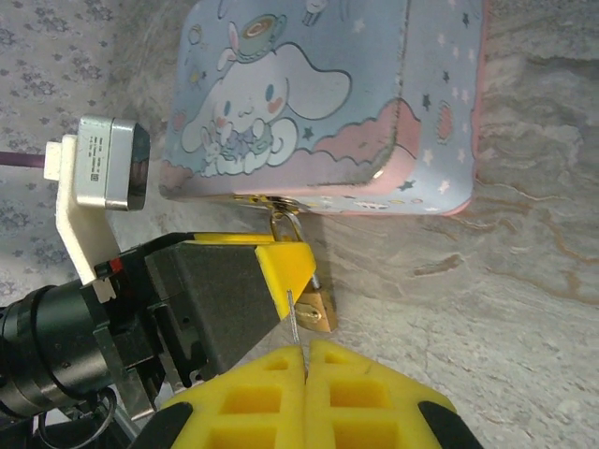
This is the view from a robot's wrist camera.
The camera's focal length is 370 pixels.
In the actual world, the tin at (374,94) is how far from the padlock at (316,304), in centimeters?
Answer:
11.8 cm.
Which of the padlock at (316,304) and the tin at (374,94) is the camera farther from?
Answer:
The padlock.
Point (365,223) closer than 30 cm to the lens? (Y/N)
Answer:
Y.
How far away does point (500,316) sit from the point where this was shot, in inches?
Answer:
5.9 in.
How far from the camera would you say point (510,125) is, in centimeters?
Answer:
15.8 cm.
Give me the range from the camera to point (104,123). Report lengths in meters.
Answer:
0.160 m.
